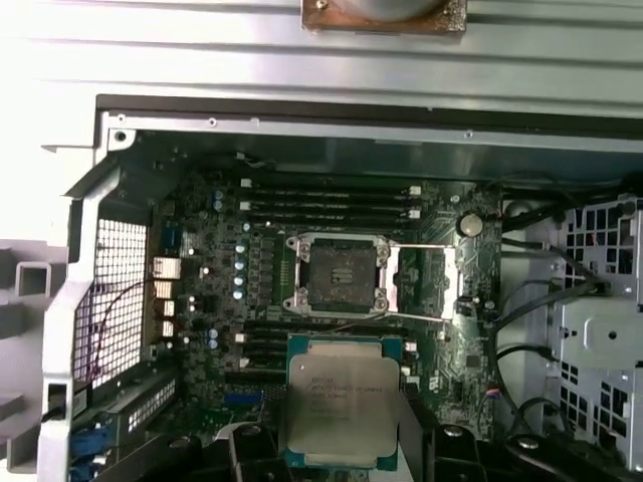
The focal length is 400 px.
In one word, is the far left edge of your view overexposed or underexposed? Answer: Overexposed
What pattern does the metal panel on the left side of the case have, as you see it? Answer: It has a grid-like mesh of many small holes.
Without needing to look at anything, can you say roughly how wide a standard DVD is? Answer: About 12 centimetres across
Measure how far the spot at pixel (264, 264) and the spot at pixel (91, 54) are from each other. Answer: 27.3 cm
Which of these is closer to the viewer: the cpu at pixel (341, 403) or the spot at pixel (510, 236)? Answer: The cpu at pixel (341, 403)
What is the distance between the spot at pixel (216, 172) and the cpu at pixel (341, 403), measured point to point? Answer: 26.1 cm
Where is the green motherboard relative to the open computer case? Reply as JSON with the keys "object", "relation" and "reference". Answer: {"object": "green motherboard", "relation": "in", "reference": "open computer case"}
